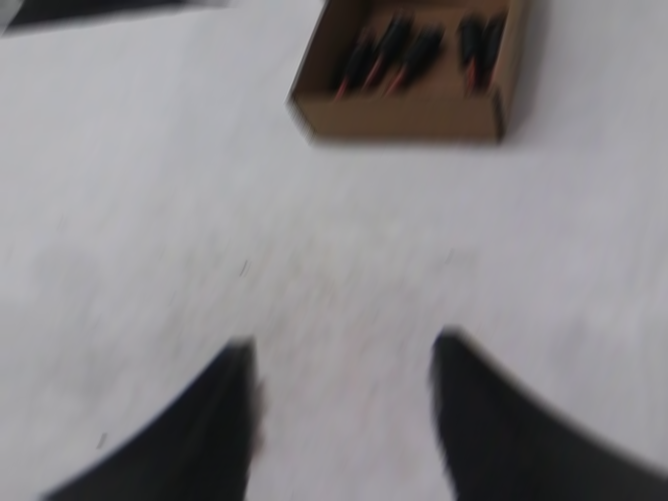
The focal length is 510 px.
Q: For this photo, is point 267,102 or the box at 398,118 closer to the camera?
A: the box at 398,118
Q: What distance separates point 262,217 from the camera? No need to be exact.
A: 39 cm
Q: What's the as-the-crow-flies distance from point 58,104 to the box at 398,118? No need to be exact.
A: 41 cm
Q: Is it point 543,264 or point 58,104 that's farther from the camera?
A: point 58,104
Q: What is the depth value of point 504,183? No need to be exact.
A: 33 cm
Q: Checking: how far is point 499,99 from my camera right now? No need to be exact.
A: 32 cm
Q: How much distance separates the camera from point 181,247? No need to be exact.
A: 40 cm
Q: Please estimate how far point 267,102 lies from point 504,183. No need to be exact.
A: 22 cm
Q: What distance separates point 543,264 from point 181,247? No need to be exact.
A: 26 cm
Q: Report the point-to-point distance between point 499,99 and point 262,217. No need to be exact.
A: 19 cm
